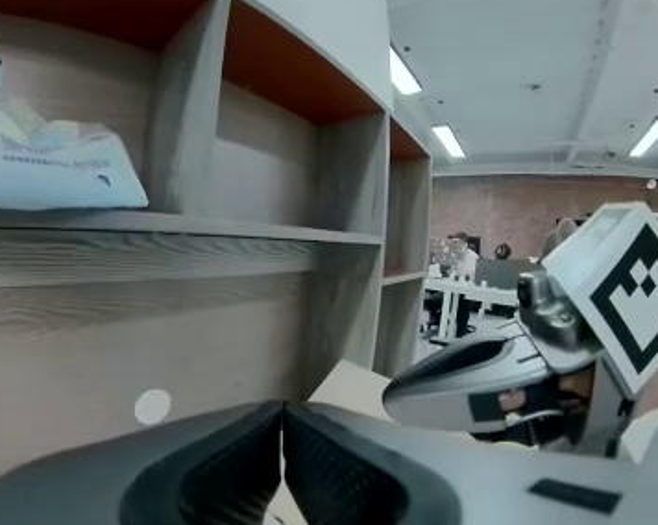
Need depth of point (422, 400) from the camera. Round it.
=> about 16 centimeters
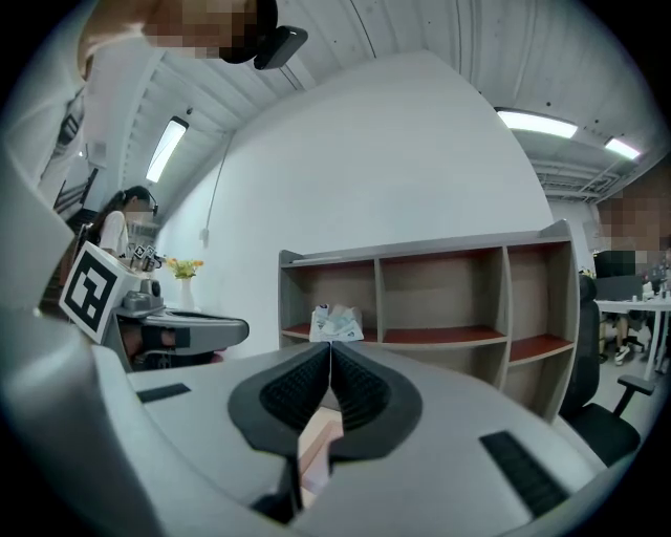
Need depth of point (460, 330) from the camera. Round it.
=> about 34 centimeters
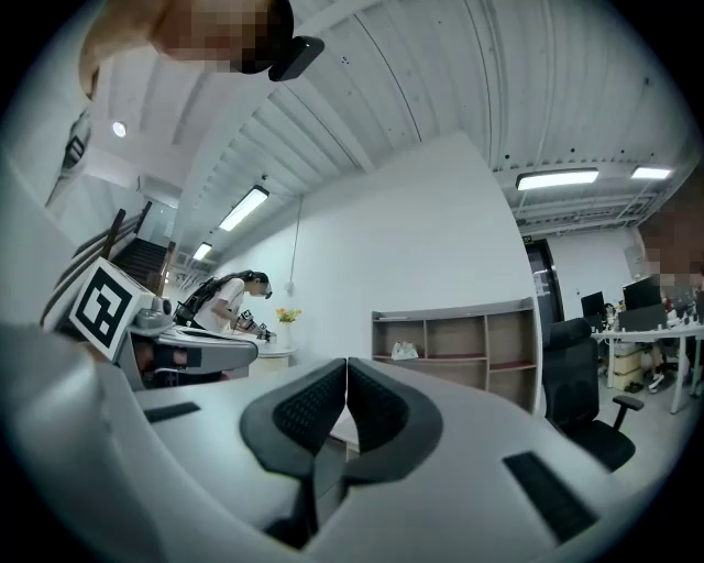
Need depth of point (208, 365) from the camera. Round it.
=> about 12 centimeters
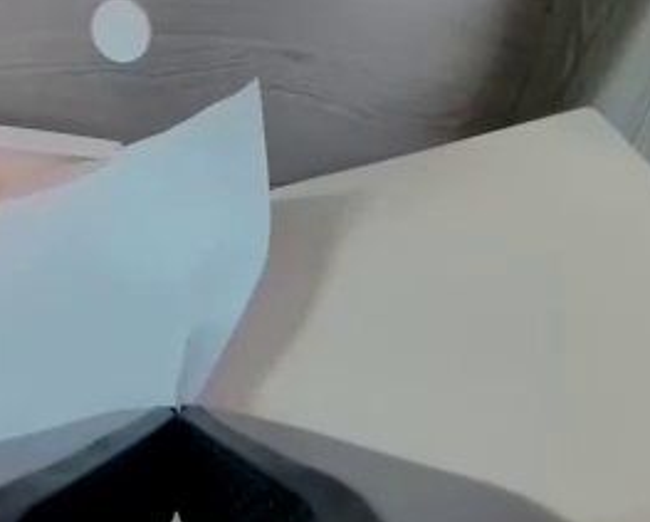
Need depth of point (142, 28) from the camera. Round it.
=> about 22 centimeters
